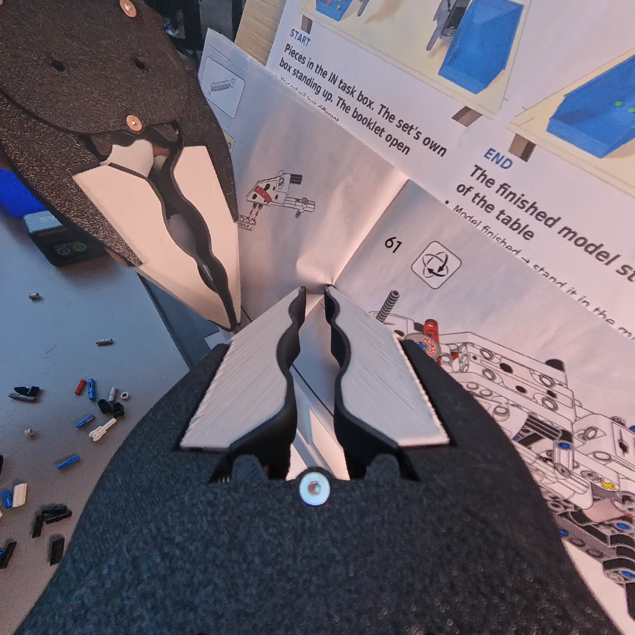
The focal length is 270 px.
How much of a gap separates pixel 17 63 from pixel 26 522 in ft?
1.08

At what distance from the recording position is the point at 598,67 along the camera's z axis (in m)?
0.08

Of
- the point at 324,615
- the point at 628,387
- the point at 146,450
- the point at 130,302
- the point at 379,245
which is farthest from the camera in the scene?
the point at 130,302

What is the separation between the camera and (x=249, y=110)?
154 millimetres

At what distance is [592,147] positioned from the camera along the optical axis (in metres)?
0.09

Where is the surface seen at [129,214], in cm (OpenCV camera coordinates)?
(-8.3, -4.6, 11.8)

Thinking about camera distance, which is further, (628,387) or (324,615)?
(628,387)

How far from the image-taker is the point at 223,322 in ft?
0.54

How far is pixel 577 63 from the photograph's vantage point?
0.275 feet

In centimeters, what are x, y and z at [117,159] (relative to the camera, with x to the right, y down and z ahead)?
(-9.1, -7.2, 12.1)

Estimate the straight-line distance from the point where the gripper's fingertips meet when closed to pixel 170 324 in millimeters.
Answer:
287

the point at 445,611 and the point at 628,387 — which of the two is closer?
the point at 445,611

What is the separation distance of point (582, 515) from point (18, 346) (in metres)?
0.49

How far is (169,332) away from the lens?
1.155 ft

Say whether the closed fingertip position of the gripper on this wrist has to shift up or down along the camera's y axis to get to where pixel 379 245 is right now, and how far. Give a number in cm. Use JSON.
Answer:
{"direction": "up", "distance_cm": 2.0}

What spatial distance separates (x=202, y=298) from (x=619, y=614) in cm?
21.5

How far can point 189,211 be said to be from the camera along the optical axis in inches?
5.60

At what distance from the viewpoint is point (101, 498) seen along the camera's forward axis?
5.4 centimetres

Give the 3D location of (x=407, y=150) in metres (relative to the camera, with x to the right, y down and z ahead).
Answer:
(0.039, -0.072, 0.115)

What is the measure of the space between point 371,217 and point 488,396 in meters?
0.09

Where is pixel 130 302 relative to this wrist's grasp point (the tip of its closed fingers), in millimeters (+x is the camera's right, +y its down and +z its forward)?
(-256, -6, 212)

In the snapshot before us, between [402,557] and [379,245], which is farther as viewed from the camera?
[379,245]

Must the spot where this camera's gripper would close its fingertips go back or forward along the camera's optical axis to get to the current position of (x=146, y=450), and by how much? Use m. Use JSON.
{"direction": "back", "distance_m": 0.091}

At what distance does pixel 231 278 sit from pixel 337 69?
0.380 feet

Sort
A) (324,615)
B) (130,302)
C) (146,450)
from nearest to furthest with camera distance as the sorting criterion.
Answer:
(324,615) < (146,450) < (130,302)

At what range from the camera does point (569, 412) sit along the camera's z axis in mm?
96
